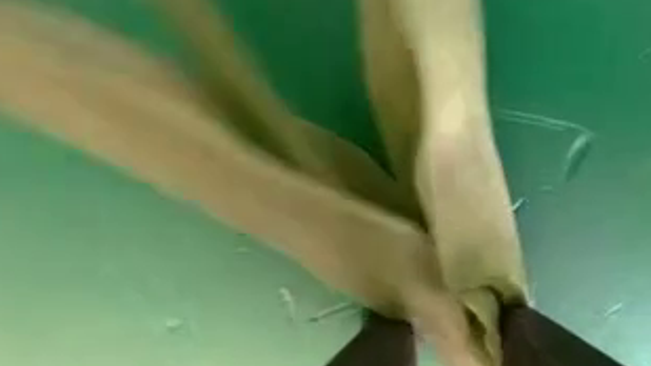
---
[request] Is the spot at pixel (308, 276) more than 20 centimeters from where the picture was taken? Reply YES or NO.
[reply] NO
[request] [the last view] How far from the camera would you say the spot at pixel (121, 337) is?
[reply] roughly 10.8 centimeters
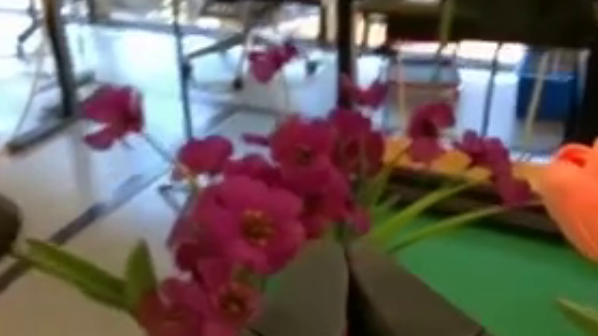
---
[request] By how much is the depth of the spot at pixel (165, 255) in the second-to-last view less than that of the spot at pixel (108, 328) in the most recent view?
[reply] 185.6 centimeters
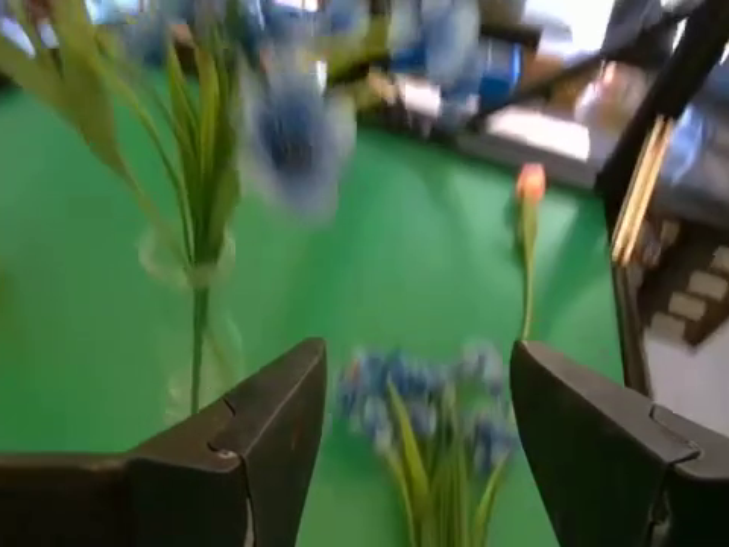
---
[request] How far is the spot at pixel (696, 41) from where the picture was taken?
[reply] roughly 47.9 centimeters
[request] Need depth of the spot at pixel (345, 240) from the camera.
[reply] roughly 51.5 centimeters
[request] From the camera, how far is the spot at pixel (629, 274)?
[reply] roughly 54.1 centimeters
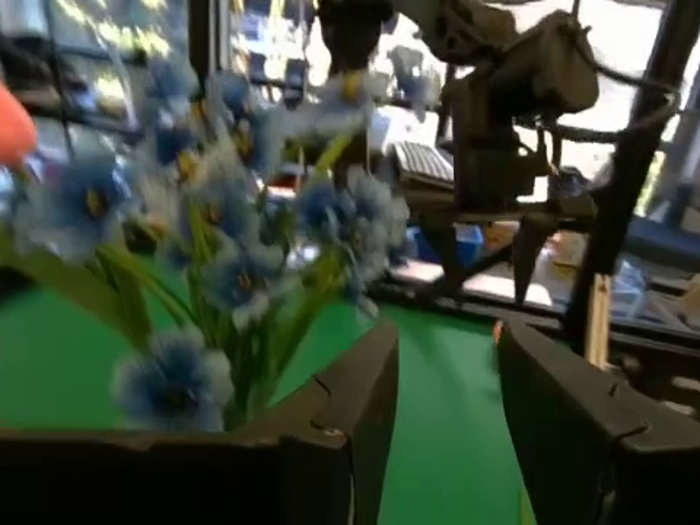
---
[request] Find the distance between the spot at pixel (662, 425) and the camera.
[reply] roughly 5.8 centimeters
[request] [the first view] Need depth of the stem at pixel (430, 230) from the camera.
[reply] roughly 9.4 centimeters
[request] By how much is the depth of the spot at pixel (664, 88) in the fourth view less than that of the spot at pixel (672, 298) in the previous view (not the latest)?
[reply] 16.4 centimeters
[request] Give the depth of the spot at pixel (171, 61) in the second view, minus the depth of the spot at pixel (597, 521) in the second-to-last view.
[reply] 376.5 centimeters
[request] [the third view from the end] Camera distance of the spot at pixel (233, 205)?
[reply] roughly 26.3 centimeters
